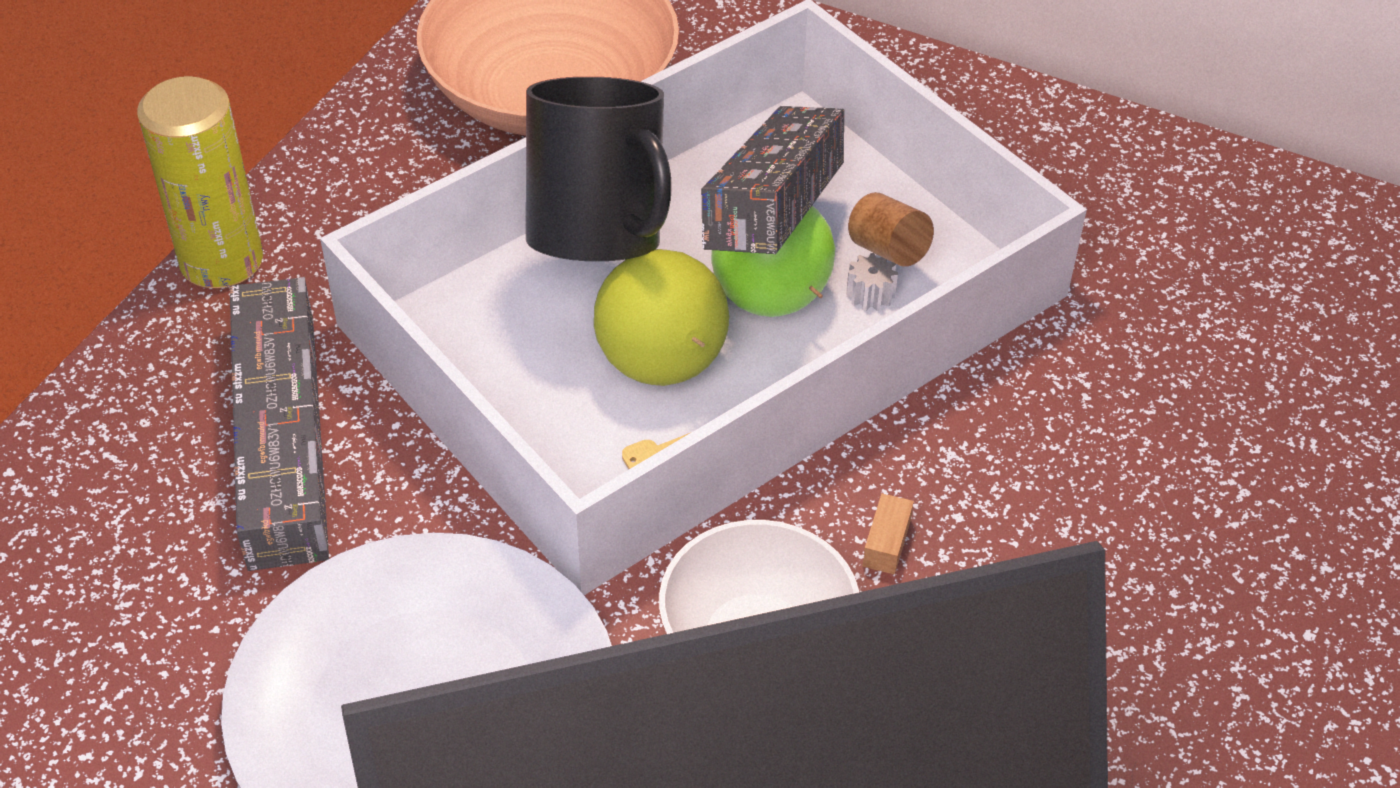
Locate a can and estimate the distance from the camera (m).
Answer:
(201, 181), 1.135 m

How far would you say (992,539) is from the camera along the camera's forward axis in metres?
1.084

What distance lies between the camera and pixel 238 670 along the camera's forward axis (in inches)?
39.47

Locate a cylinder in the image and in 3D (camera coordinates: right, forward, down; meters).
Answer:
(891, 229), at (0.117, 1.166, -0.101)

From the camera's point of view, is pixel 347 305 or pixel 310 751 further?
pixel 347 305

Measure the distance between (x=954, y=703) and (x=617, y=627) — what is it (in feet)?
0.822

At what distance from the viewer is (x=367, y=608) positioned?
1039 millimetres

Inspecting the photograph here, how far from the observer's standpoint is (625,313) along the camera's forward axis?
110.0 cm

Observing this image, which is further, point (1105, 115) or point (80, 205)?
point (80, 205)

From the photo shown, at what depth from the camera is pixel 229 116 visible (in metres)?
1.128

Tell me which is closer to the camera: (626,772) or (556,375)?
(626,772)

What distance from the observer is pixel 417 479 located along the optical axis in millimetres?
1108

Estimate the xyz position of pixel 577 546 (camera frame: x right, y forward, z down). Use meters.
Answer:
(-0.066, 1.021, 0.082)

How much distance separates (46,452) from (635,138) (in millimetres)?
393

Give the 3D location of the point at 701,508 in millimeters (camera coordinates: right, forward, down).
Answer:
(1, 1079, 65)

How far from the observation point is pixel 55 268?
7.787ft

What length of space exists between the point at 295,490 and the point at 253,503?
24mm

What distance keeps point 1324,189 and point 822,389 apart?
422 millimetres

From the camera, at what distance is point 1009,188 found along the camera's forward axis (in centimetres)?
119.5
